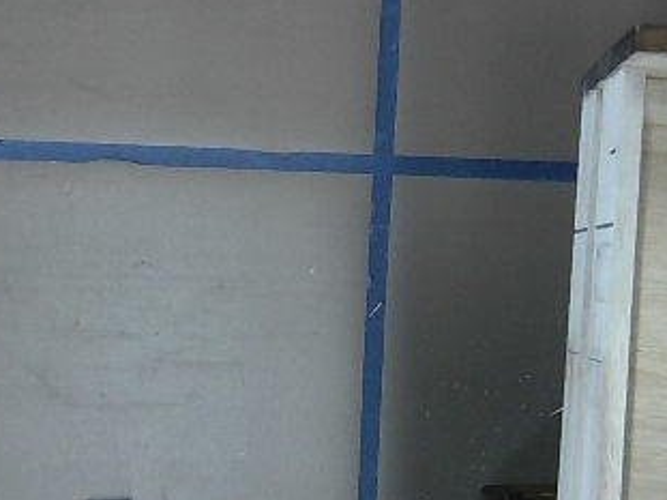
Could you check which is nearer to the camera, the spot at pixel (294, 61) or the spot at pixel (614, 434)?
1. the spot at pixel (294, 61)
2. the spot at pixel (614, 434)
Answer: 2.
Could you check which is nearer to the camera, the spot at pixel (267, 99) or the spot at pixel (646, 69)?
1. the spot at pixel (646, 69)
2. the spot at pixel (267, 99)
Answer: 1.
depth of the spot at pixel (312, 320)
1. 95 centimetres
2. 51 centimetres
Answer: 2.
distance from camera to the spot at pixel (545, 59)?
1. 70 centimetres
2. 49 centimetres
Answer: 2.
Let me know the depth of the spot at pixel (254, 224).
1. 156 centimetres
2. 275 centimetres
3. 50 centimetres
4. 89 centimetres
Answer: 3.
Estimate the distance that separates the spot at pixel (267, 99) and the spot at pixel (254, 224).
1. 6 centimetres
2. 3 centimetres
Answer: 1.
